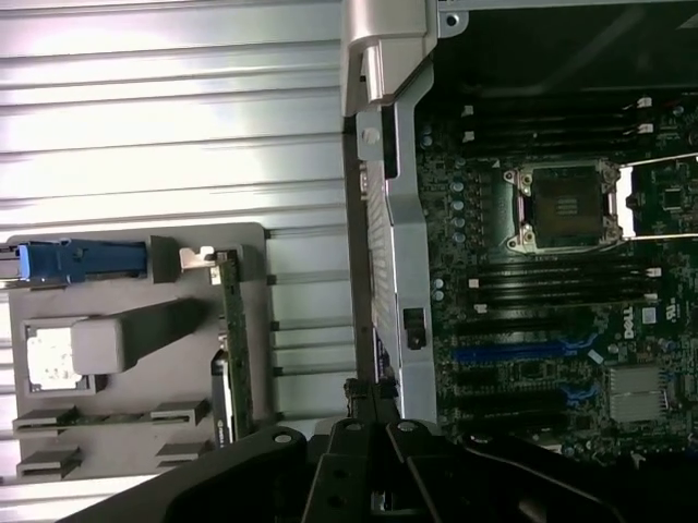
<question>Depth comparison between the point at (414, 68) and the point at (420, 437): which is farther?</question>
<answer>the point at (414, 68)</answer>
<question>Depth comparison between the point at (194, 283) and the point at (539, 71): which is farther?</question>
<answer>the point at (194, 283)</answer>
<question>Depth comparison between the point at (345, 280) and the point at (389, 15): which is farther?</question>
<answer>the point at (345, 280)</answer>
